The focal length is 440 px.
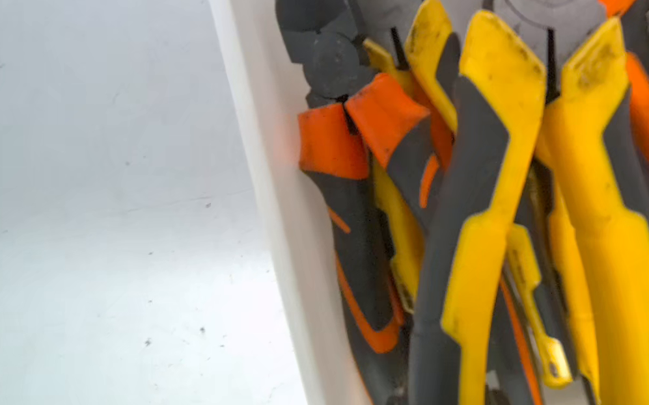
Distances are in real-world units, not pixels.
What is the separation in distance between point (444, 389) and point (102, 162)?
0.612 ft

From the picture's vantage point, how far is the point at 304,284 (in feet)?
0.426

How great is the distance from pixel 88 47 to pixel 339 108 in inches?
5.24

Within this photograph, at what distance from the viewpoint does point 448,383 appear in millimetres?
69

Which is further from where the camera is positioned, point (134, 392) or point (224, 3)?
point (134, 392)

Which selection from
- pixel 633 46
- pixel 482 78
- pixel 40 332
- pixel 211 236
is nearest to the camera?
pixel 482 78

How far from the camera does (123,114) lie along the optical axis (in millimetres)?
210

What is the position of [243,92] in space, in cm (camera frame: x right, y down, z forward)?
(-2.0, -2.8, 12.6)

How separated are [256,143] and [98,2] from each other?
0.127 m

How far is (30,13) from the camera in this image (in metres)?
0.216

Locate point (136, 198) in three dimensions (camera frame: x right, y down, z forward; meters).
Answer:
(-0.075, -0.003, 0.212)

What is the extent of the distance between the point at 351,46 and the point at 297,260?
5.9 centimetres

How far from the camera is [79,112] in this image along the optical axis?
215 mm

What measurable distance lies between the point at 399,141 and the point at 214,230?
10.8cm

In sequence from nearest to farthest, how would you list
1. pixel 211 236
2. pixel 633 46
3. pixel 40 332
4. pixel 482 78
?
pixel 482 78
pixel 633 46
pixel 211 236
pixel 40 332

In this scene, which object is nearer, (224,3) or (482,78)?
(482,78)

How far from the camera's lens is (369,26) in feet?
0.454

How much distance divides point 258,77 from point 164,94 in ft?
0.291

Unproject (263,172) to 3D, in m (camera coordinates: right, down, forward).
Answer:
(-0.015, -0.008, 0.126)

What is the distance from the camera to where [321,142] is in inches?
5.23

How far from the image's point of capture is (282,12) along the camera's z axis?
13.2cm

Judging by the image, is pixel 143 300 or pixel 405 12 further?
pixel 143 300

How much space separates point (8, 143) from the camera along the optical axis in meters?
0.225
